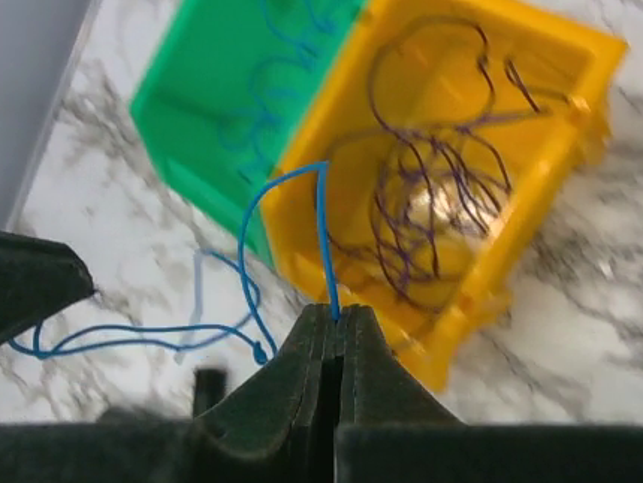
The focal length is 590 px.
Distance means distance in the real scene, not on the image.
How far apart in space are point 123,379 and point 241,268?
141 millimetres

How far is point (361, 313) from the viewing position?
132 millimetres

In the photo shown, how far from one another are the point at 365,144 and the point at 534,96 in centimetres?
9.4

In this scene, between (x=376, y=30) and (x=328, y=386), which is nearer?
(x=328, y=386)

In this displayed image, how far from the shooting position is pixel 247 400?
0.09 m

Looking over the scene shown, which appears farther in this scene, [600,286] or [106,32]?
[106,32]

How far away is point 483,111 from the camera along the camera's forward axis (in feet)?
1.05

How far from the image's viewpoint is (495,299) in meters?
0.26

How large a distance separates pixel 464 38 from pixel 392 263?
5.10 inches

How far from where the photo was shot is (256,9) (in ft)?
1.22

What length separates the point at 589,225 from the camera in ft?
0.96

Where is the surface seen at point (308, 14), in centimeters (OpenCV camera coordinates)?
(-0.8, -15.2, 39.2)

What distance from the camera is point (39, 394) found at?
1.643ft

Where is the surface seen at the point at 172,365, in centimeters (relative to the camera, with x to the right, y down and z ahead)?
(-10.6, 8.9, 42.9)

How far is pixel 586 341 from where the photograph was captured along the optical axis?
11.31 inches

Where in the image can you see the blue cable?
(325, 238)

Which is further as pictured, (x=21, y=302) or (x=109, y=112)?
(x=109, y=112)

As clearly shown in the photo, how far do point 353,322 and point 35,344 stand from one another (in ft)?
1.52
